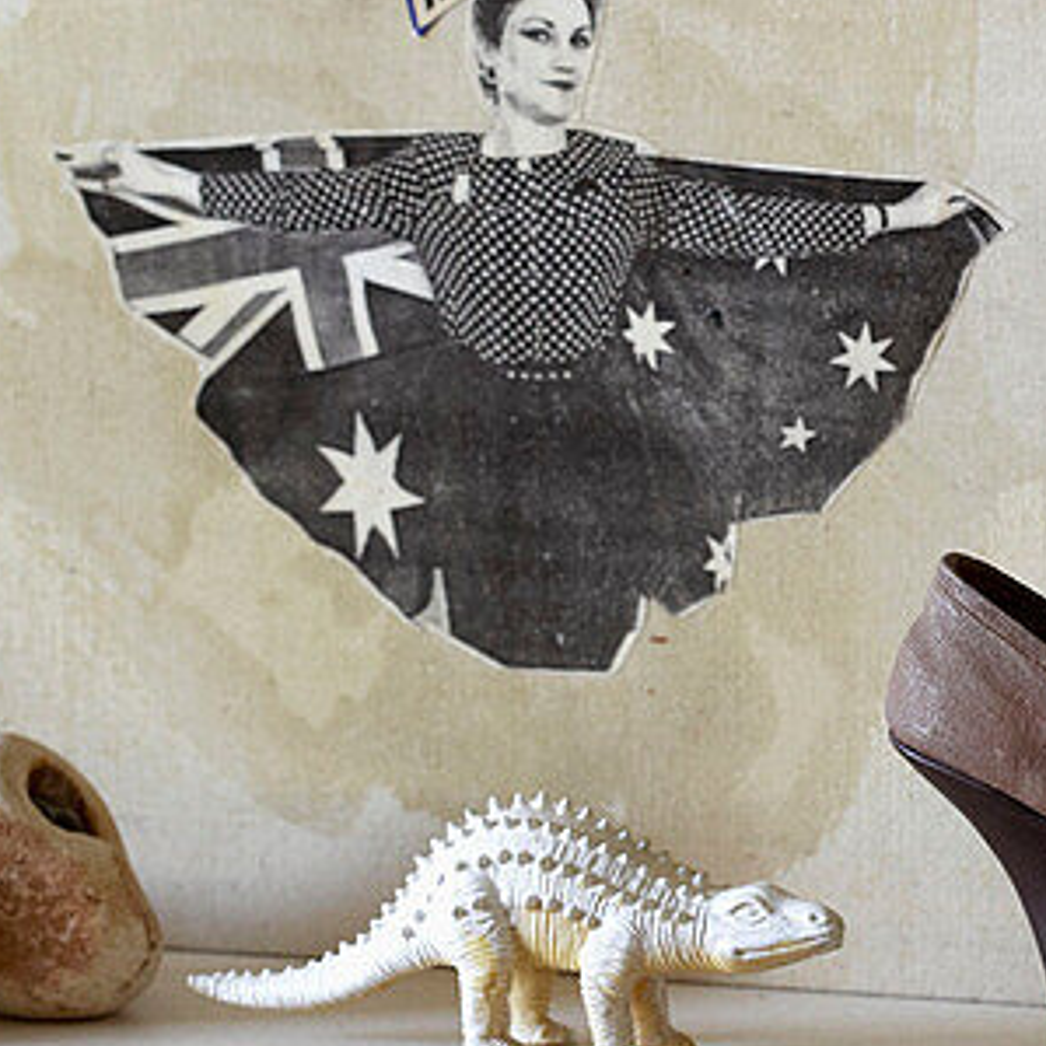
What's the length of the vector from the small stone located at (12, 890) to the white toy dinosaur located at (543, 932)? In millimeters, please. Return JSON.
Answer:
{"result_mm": 81}
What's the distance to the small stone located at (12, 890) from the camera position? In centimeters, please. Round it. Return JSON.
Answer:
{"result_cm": 86}
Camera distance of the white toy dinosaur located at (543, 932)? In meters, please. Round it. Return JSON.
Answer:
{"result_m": 0.85}
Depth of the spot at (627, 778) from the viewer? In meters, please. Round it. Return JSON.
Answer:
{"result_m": 0.89}
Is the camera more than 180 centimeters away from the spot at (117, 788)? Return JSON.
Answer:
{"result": false}
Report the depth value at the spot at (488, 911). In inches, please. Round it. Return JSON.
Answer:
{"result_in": 34}
